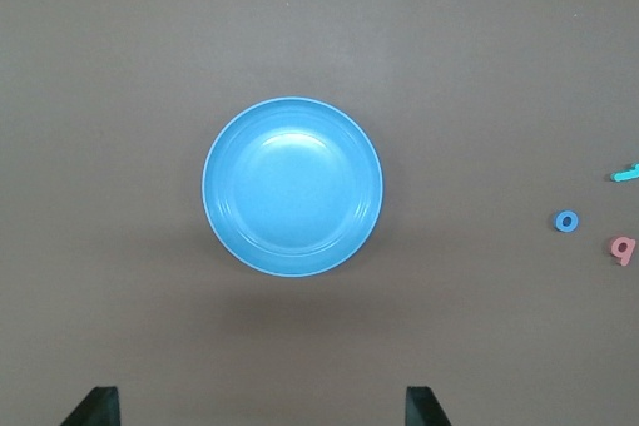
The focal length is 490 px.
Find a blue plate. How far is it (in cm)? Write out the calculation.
Pixel: (292, 179)
Opposite edges: (203, 187), (382, 187)
Span in the image = 382 - 203 = 179 px
Physical span: about 19.7 cm
Depth = focal length * physical span / span in the image = 490 * 19.7 / 179 = 53.9 cm
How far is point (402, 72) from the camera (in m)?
0.534
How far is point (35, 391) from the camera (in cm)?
60.4
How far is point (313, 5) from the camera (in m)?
0.525
